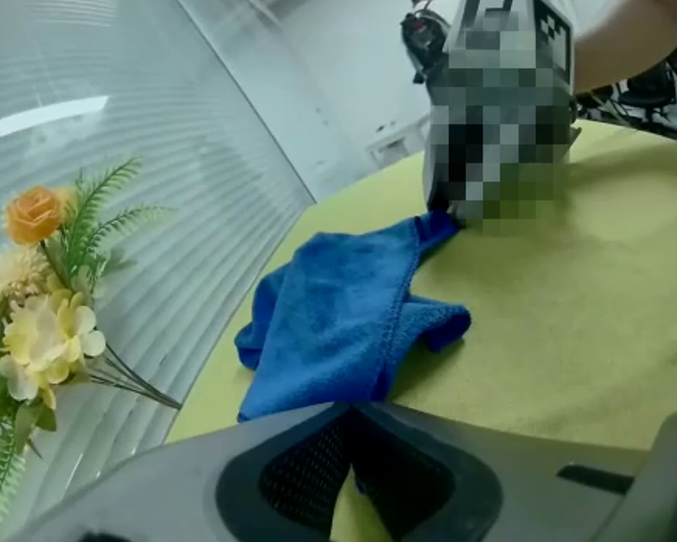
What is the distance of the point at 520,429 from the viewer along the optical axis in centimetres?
6.7

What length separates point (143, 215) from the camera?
25.7 cm

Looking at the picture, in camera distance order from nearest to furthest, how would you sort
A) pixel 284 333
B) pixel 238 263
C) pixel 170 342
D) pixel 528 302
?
pixel 528 302 < pixel 284 333 < pixel 170 342 < pixel 238 263

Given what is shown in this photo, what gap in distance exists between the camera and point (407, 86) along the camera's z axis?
2.065 m

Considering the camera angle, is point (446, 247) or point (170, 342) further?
point (170, 342)

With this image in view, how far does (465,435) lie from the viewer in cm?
6.4

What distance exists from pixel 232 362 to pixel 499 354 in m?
0.227

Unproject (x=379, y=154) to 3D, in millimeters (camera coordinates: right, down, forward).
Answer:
(393, -1128, 2132)

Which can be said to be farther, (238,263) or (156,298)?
(238,263)

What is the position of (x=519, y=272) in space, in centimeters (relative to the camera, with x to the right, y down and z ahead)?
(11.3, 0.0, 12.5)

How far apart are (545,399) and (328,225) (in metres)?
0.370

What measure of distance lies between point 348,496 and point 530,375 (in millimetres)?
99

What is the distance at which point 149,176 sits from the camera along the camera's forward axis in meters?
0.280

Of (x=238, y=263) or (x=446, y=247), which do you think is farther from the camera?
(x=238, y=263)

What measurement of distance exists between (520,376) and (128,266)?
0.351 meters

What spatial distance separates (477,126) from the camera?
147 mm

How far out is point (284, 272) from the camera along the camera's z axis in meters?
0.194

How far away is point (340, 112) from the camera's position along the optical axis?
231.1cm

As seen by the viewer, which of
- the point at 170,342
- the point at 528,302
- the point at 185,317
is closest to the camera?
the point at 528,302

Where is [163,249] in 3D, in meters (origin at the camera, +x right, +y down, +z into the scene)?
(-0.234, -0.032, 0.273)

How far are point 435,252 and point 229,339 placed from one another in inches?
9.63

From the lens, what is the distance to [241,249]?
1.345ft

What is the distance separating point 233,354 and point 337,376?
6.44 inches
